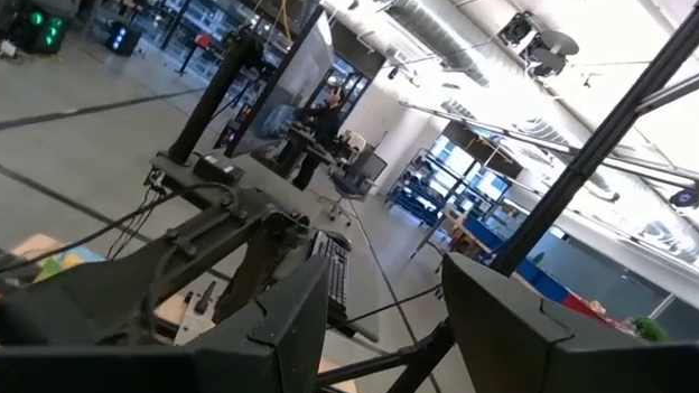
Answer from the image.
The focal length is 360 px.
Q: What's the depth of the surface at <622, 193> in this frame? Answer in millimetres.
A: About 4409 millimetres
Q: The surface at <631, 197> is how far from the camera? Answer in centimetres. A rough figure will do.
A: About 439 centimetres
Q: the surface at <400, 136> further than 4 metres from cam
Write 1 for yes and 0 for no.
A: 1
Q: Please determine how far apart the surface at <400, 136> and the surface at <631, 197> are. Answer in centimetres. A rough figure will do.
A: About 307 centimetres
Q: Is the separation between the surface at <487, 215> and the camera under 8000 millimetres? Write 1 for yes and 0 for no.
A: 1
